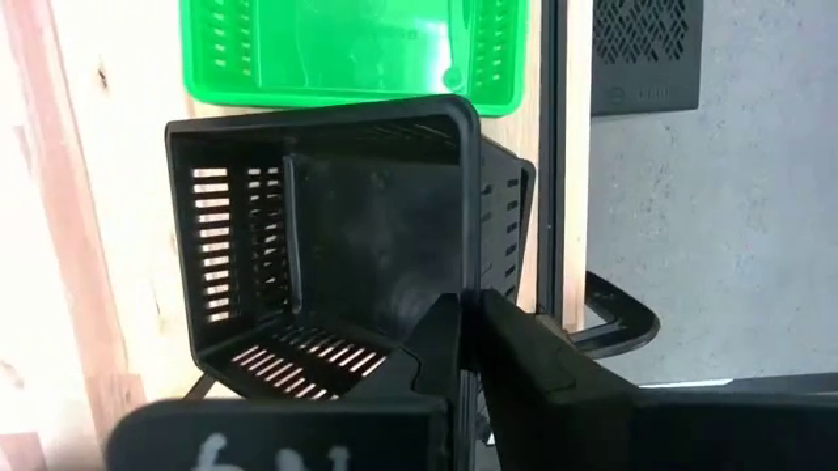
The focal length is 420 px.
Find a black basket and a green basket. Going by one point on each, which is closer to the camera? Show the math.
Black basket: pixel (292, 266), depth ~ 22.3 cm
Green basket: pixel (324, 66), depth ~ 28.5 cm
Comparison: 22.3 < 28.5
Closer: black basket
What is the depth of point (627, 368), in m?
1.336
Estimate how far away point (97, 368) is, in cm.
33.7
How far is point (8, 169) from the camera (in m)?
0.300
